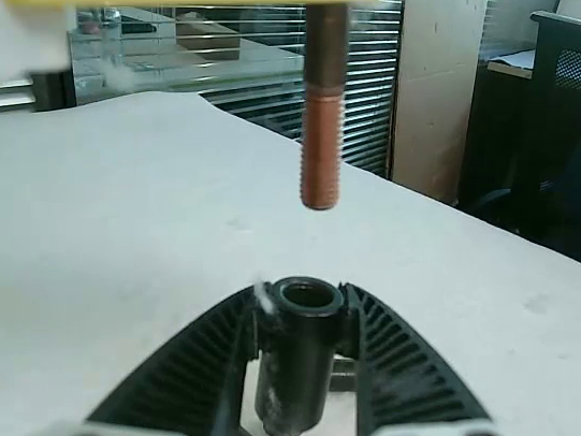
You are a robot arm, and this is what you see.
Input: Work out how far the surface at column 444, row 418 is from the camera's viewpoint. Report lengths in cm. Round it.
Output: 8 cm
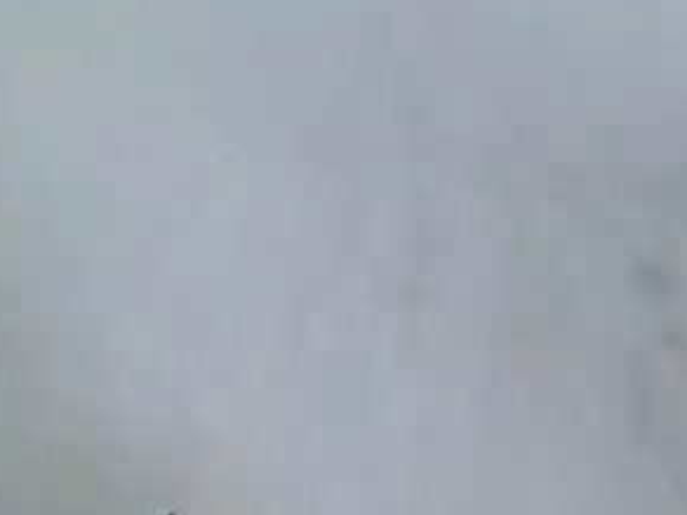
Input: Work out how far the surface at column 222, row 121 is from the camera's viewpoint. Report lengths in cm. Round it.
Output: 23 cm
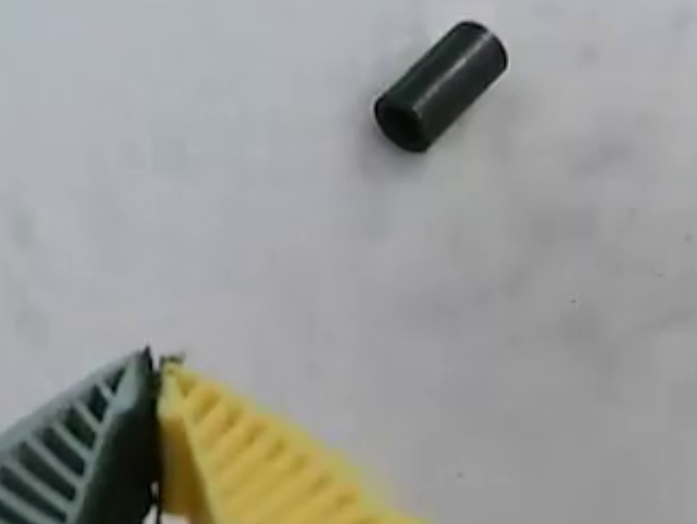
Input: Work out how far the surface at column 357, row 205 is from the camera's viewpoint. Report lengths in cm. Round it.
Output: 25 cm
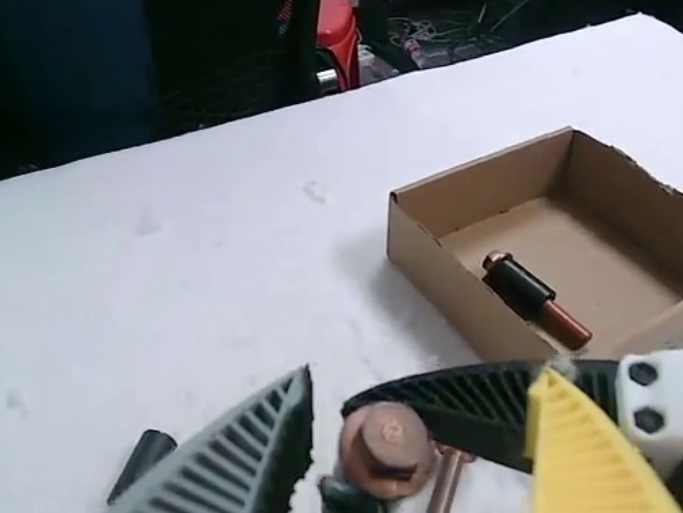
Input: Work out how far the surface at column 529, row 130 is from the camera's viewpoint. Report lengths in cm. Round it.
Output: 62 cm
